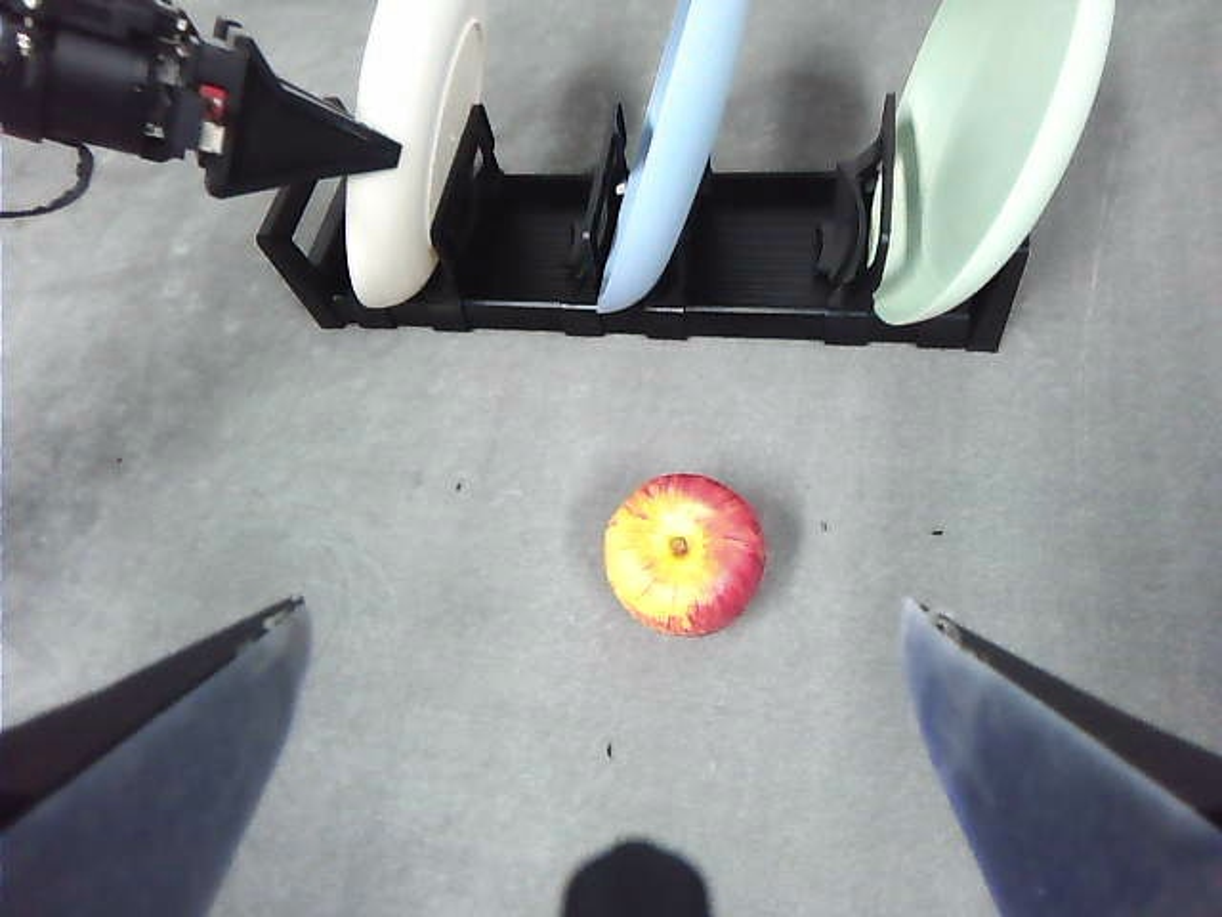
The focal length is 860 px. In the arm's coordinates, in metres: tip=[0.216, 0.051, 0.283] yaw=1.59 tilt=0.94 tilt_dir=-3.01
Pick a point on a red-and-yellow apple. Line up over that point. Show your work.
Red-and-yellow apple: pixel (684, 549)
Going straight down, the gripper lands at: (717, 864)
Error right in the picture: about -0.005 m
Error up in the picture: about 0.114 m
Picture right, in the arm's axes = (cos(yaw), sin(yaw)) = (cos(1.59), sin(1.59)) = (-0.019, 1.000)
Picture up, in the arm's axes = (-sin(yaw), cos(yaw)) = (-1.000, -0.019)
Move = error right * picture right + error up * picture up = -0.005 * (-0.019, 1.000) + 0.114 * (-1.000, -0.019) = (-0.114, -0.007) m
Target = tip + move = (0.216, 0.051) + (-0.114, -0.007) = (0.102, 0.044) m
Distance to move = sqrt((-0.114)^2 + (-0.007)^2) = 0.114 m
Lined up before moving (within 0.02 m)? 0.114 >= 0.02, so no
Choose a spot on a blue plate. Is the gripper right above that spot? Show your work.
Blue plate: pixel (690, 96)
Going straight down, the gripper lands at: (717, 864)
Error right in the picture: about 0.011 m, after correcting for the viewing angle (in raw pixels, the point is left of the landing spot)
Error up in the picture: about 0.260 m
Picture right, in the arm's axes = (cos(yaw), sin(yaw)) = (cos(1.59), sin(1.59)) = (-0.019, 1.000)
Picture up, in the arm's axes = (-sin(yaw), cos(yaw)) = (-1.000, -0.019)
Move = error right * picture right + error up * picture up = 0.011 * (-0.019, 1.000) + 0.260 * (-1.000, -0.019) = (-0.260, 0.006) m
Target = tip + move = (0.216, 0.051) + (-0.260, 0.006) = (-0.044, 0.057) m
Distance to move = sqrt((-0.260)^2 + 0.006^2) = 0.260 m
Lined up (within 0.02 m)? 0.260 >= 0.02, so no
